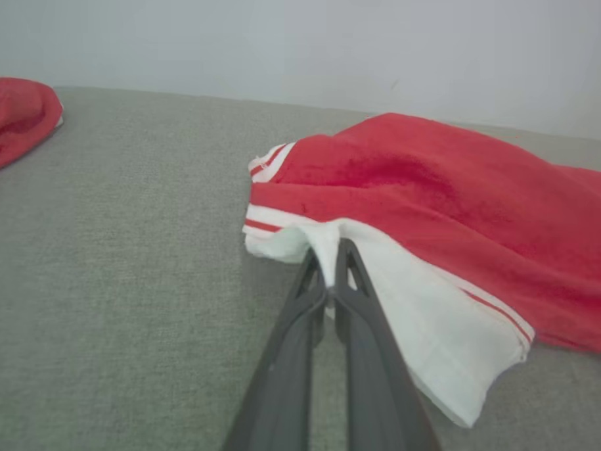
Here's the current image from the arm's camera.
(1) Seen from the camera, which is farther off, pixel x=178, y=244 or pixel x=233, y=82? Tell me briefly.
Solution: Pixel x=233, y=82 is deeper.
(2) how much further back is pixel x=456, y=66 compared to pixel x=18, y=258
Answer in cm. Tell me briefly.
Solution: Looks like 36 cm.
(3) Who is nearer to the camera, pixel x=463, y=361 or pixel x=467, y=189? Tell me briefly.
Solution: pixel x=463, y=361
